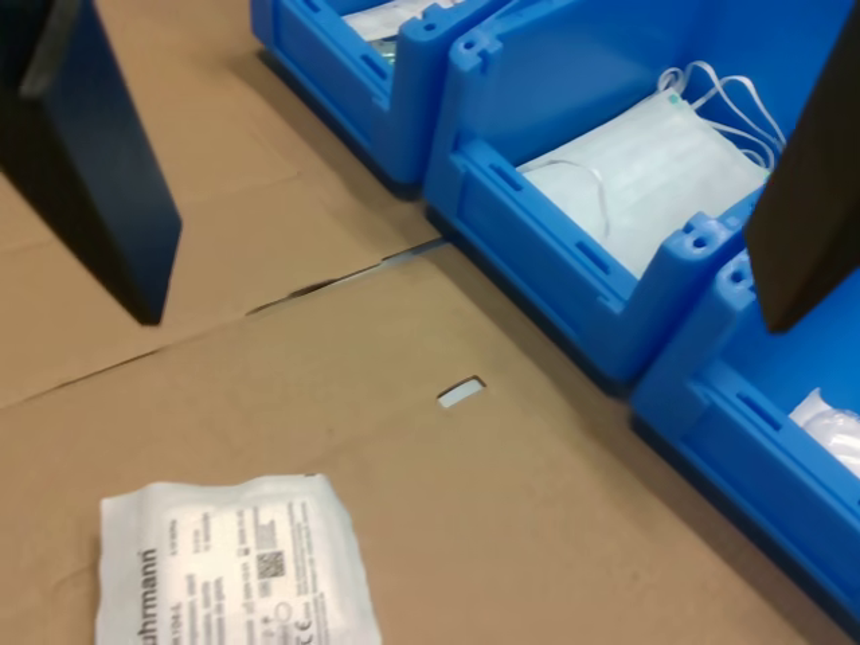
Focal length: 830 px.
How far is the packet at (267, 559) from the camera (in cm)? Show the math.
Actual size ≈ 8.3 cm
Endpoints: (100, 559), (362, 559)
Apparent size = 362 - 100 = 262 px
Distance from the camera = focal length * actual size / apparent size = 830 * 8.3 / 262 = 26.3 cm
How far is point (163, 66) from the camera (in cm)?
47.6
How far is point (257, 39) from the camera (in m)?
0.522
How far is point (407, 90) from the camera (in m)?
0.398
